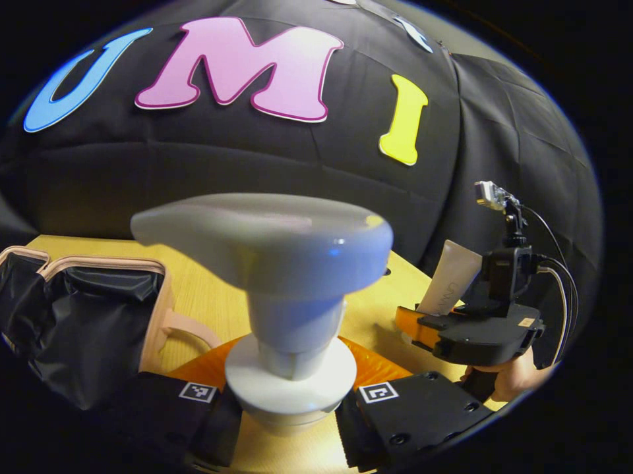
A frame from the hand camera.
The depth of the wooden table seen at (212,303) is 280 mm.
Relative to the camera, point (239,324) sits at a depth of 258 mm.
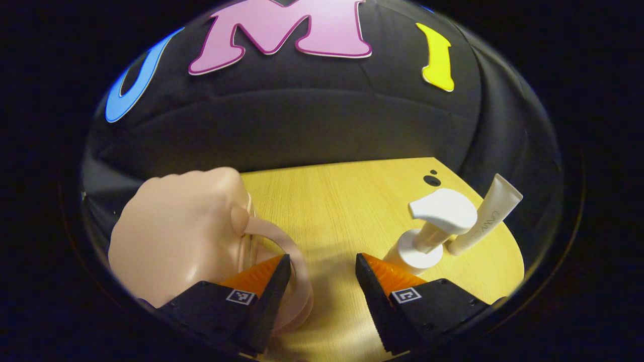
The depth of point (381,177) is 405 mm.
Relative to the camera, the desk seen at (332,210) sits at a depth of 321 mm.
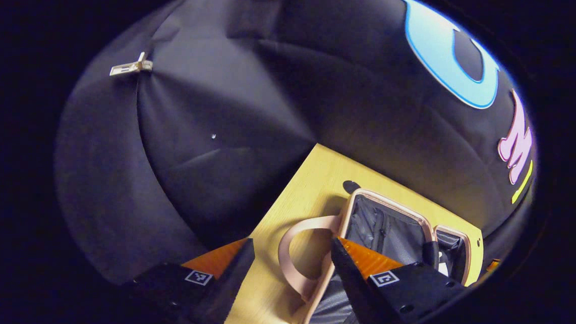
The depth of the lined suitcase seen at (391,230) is 228 mm.
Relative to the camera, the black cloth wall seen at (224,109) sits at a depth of 346 mm.
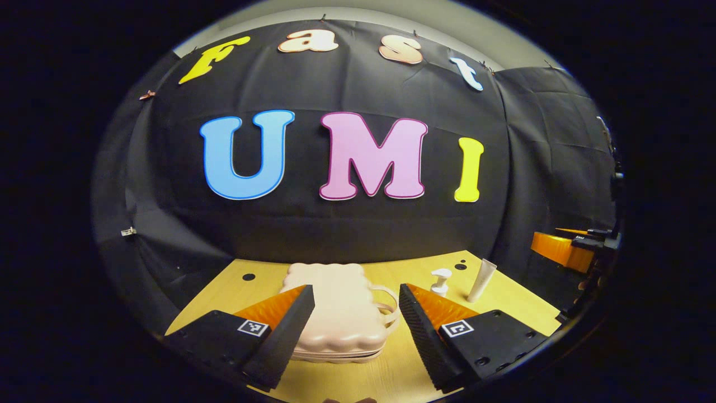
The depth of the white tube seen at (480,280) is 396 mm.
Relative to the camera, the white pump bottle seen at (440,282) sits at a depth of 358 mm.
